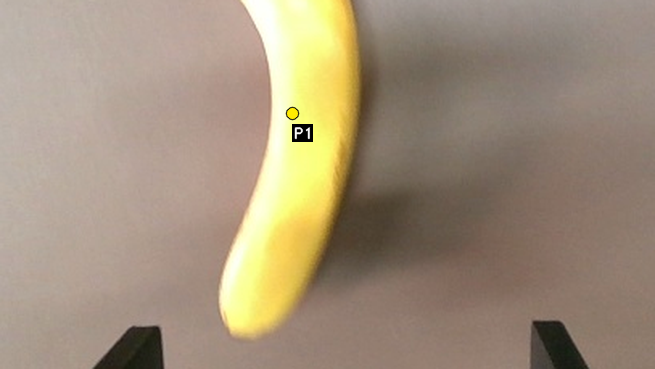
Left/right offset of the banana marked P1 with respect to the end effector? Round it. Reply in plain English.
Should be 3 cm to the left.

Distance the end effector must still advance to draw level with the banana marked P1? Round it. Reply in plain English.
Roughly 8 cm ahead of the tips.

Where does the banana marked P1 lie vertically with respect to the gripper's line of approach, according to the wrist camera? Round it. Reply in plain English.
Jog 5 cm up.

